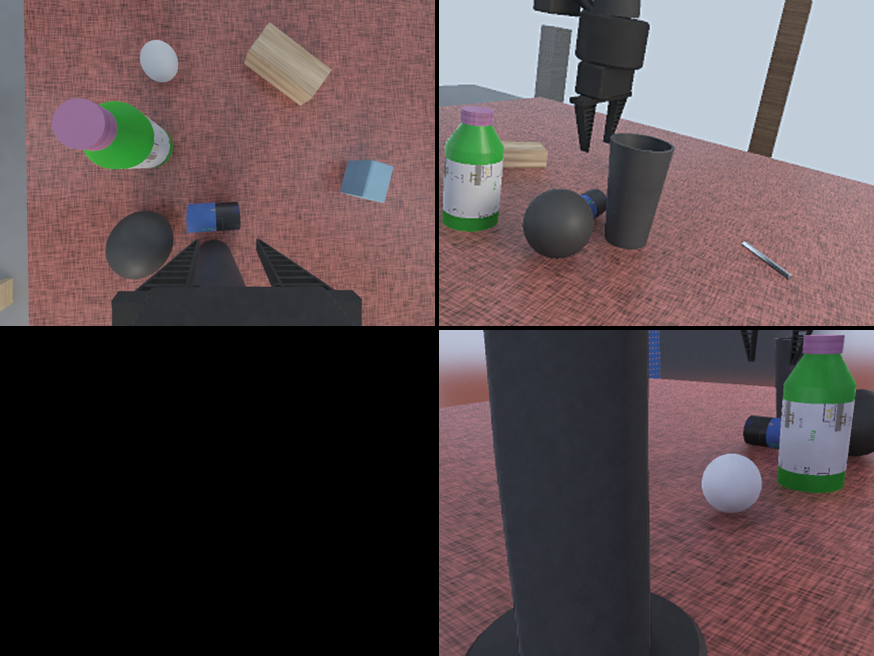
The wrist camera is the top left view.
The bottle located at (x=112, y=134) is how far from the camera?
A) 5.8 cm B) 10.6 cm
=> B
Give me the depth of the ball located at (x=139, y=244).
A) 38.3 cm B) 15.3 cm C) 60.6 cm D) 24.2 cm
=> B
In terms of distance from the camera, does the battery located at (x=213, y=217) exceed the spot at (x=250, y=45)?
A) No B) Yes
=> A
